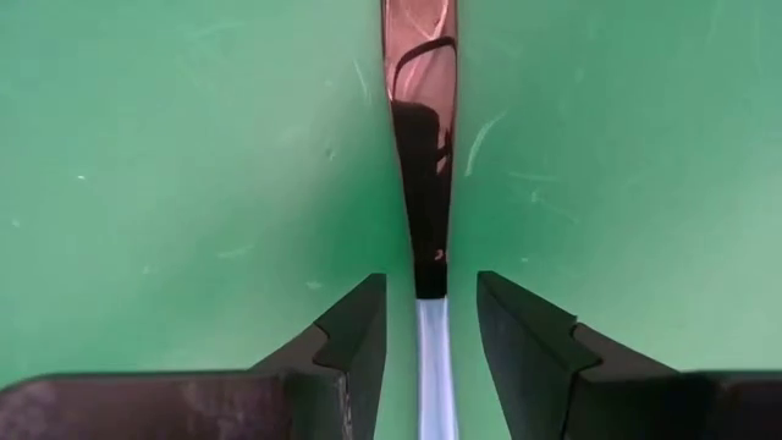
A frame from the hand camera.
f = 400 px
[request] What move in the gripper's own frame would carry the fingertips to the blue-handled knife at (425, 183)? Give it in m.
[reply] 0.001 m to the left, then 0.028 m up, then 0.012 m forward
